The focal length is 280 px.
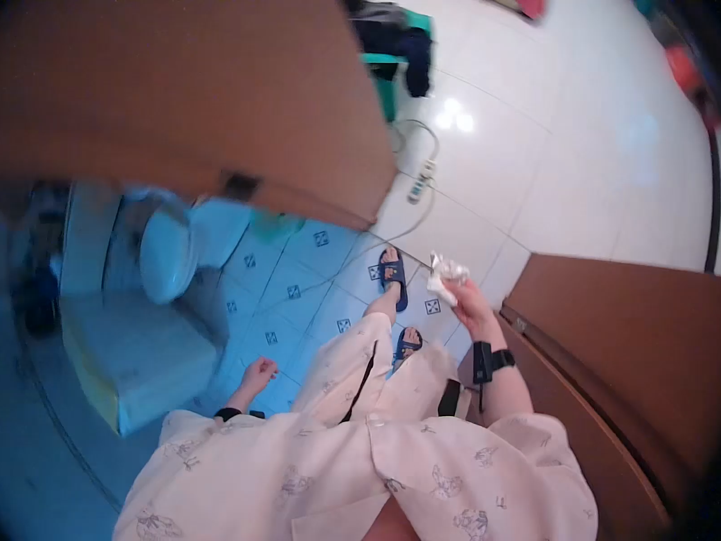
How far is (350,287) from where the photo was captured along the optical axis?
1.249 meters

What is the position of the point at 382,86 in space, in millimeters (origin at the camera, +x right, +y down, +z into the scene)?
(104, -724, 916)

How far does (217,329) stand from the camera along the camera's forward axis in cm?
141.7

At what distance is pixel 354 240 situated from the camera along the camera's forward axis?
122.0 cm

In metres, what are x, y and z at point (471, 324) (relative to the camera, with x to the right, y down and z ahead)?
(0.211, 0.101, 0.489)

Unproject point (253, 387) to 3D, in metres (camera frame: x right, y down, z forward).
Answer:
(-0.222, 0.249, 0.516)

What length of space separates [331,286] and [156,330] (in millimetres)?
1220

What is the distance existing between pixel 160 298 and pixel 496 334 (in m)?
1.554

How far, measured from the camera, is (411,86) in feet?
2.528

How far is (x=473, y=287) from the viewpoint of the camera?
491 millimetres

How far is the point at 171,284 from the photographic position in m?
1.138

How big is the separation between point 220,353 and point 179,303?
0.422 meters

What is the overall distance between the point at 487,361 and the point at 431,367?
0.283m

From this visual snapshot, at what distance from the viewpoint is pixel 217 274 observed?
139.2 centimetres

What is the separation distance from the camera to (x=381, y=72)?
820 millimetres

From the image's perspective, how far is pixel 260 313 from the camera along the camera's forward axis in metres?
1.346
